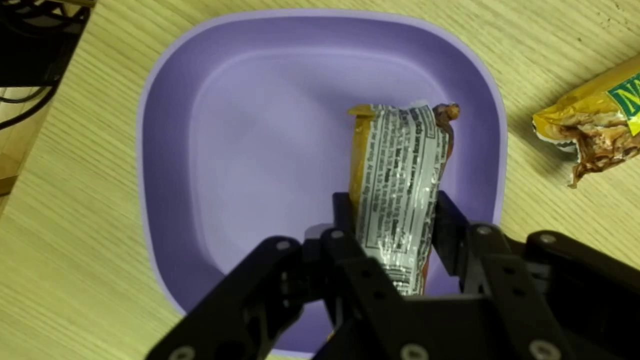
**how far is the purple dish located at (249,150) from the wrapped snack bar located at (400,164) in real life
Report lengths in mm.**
99 millimetres

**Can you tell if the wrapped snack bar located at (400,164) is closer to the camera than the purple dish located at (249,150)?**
yes

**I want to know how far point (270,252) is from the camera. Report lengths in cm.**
11.6 centimetres

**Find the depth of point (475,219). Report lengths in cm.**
19.6 centimetres

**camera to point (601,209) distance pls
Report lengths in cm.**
20.7 centimetres

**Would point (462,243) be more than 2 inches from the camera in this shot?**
yes

